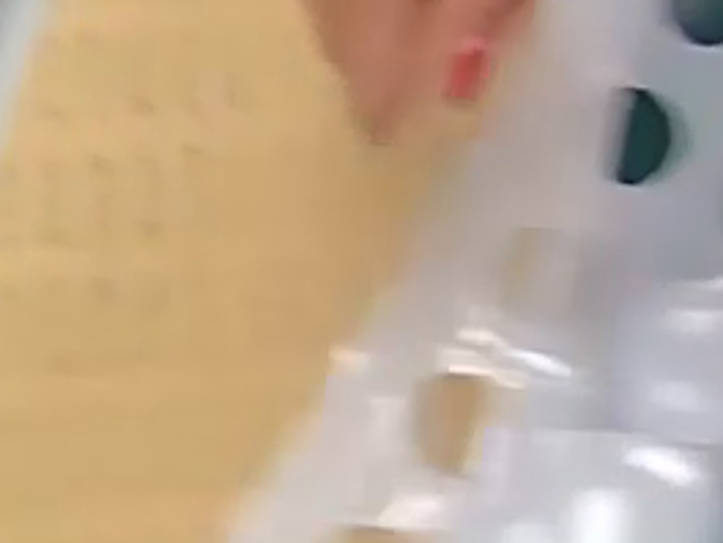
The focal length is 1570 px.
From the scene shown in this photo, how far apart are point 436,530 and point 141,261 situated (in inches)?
4.25

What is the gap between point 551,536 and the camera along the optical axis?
0.389 metres

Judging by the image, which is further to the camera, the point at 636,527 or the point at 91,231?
the point at 91,231

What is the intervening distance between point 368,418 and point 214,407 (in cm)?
4.1

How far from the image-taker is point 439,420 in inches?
15.74

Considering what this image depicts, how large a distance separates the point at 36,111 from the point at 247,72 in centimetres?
5.8

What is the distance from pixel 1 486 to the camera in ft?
1.336

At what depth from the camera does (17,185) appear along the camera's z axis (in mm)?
429

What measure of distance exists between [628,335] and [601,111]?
0.063 metres

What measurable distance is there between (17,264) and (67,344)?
25 mm

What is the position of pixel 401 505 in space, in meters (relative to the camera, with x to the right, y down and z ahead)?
(0.010, 0.059, 0.393)

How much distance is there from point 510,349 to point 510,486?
0.037 meters

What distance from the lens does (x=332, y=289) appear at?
1.371 ft

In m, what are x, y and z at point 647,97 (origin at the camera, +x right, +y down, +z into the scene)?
(0.077, -0.047, 0.426)

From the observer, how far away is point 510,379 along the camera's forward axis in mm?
403

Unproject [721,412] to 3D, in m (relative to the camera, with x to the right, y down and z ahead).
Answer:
(0.093, 0.036, 0.398)

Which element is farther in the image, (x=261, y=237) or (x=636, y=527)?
(x=261, y=237)

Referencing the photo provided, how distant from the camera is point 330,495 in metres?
0.394

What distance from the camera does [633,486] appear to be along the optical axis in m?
0.390

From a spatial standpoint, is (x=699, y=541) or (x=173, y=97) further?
(x=173, y=97)

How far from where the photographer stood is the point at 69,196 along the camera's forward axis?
0.430 m
